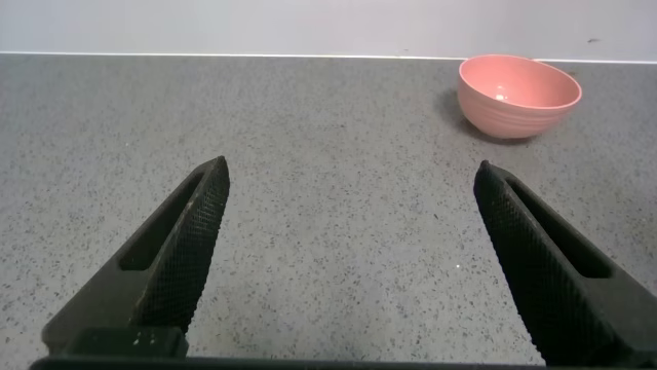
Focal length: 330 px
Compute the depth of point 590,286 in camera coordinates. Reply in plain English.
From where the picture was taken, point 590,286 is about 2.8 inches away.
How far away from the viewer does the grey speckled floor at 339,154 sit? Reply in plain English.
Looking through the camera, the grey speckled floor at 339,154 is about 16.3 inches away.
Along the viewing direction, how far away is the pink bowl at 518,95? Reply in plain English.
The camera's distance to the pink bowl at 518,95 comes out to 18.3 inches.
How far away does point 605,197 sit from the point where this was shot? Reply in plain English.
The camera sees point 605,197 at a depth of 14.2 inches.
